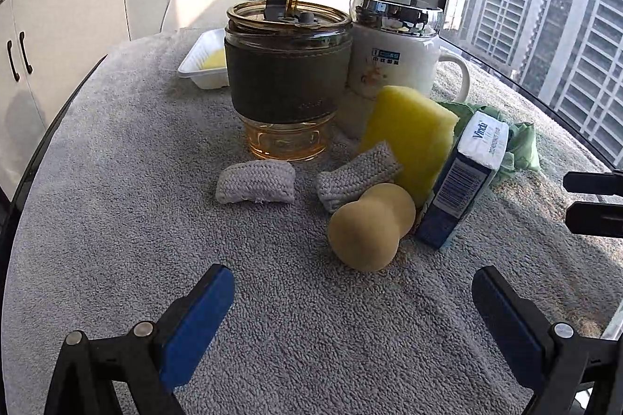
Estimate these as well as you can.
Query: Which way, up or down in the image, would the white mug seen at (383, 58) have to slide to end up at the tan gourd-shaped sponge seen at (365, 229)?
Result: Down
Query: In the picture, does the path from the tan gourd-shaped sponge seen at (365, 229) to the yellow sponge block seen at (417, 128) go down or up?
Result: Up
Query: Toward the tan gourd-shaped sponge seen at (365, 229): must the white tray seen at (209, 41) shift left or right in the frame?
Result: Right
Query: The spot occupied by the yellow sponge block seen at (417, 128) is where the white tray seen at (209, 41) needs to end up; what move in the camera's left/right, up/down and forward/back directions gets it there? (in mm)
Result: Right 254 mm, down 183 mm and back 190 mm
